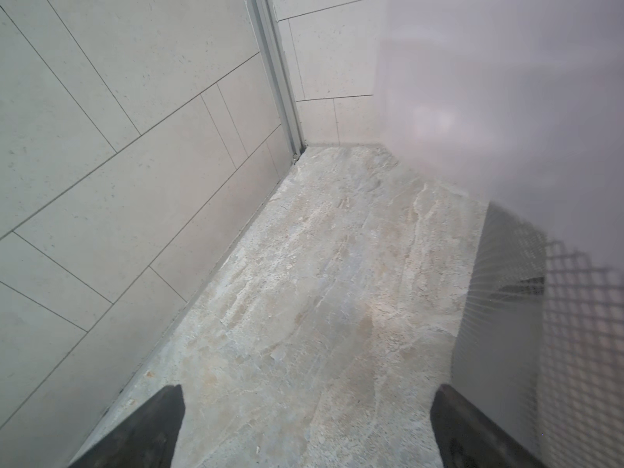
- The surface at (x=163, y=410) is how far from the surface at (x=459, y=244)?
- Just about 32 cm.
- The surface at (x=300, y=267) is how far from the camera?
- I'd estimate 34 cm.
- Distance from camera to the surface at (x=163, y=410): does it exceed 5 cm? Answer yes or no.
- Yes.
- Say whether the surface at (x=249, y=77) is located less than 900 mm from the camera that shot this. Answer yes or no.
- Yes.
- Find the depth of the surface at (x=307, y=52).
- Approximately 47 cm.
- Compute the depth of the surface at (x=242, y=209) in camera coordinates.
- 48 cm from the camera.
